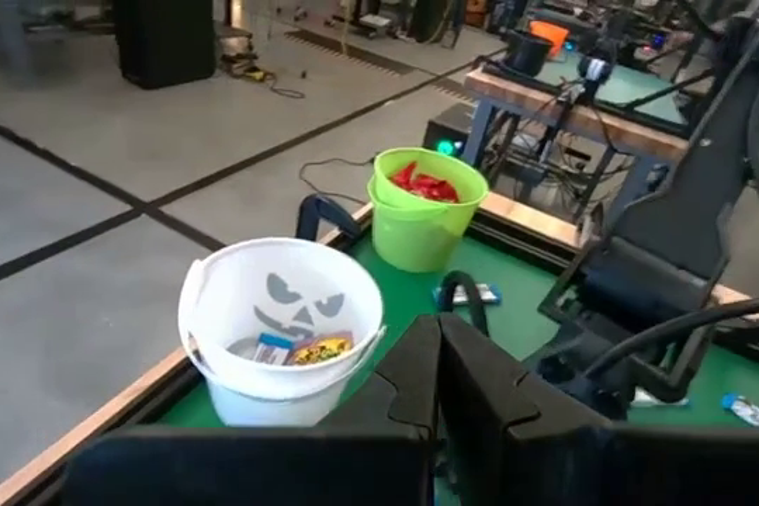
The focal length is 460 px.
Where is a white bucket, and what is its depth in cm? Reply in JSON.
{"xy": [281, 287], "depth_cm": 41.8}
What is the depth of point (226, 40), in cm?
356.1
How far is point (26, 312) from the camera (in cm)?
142.7
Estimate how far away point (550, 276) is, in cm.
65.2
